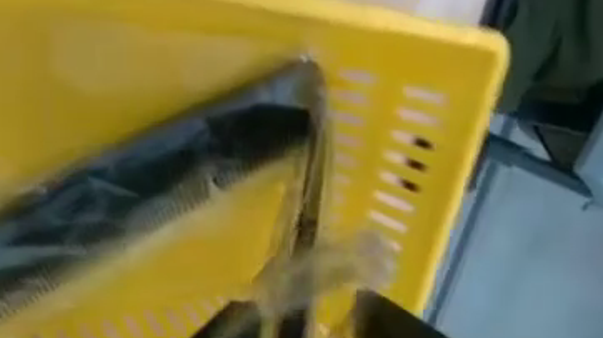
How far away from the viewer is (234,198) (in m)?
0.19

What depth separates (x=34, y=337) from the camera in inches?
6.05

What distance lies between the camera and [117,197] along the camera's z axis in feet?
0.51

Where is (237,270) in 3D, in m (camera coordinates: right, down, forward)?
(-0.025, 0.039, 0.202)

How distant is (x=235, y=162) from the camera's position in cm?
17.7

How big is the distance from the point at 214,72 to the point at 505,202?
50.02 inches

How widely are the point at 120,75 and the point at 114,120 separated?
0.01 meters

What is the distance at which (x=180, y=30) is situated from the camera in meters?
0.15

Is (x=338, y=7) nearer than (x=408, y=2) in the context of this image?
Yes

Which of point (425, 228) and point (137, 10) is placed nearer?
point (137, 10)

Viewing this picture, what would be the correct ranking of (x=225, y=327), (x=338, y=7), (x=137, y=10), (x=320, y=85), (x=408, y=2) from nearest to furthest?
(x=225, y=327) < (x=338, y=7) < (x=137, y=10) < (x=320, y=85) < (x=408, y=2)

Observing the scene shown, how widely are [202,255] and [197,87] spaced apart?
0.06 meters

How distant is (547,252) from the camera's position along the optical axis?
157.3cm

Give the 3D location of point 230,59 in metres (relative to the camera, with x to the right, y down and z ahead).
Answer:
(-0.022, -0.034, 0.170)

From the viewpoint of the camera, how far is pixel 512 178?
4.352ft

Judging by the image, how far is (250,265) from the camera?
20.5 centimetres

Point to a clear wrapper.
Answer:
(294,250)

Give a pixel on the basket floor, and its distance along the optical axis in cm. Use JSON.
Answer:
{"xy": [34, 77], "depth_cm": 13.4}

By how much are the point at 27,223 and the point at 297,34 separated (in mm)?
100
